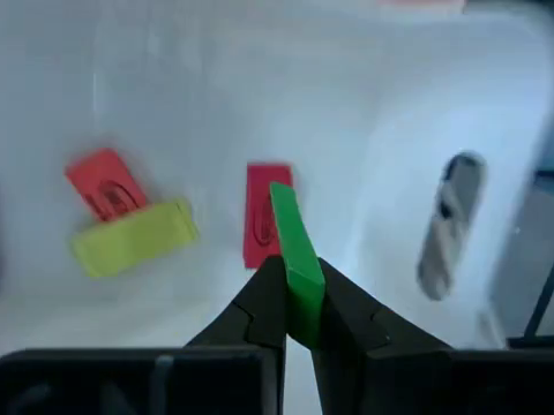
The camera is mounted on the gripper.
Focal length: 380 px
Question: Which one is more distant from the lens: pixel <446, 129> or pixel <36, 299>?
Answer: Pixel <446, 129>.

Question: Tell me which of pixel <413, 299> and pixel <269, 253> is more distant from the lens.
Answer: Pixel <413, 299>.

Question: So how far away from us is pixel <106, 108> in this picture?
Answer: 14.4cm.

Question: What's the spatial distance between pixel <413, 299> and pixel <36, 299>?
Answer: 19.8cm.

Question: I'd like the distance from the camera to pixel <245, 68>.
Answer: 15.6cm.

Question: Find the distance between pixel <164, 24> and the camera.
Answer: 14.2cm.

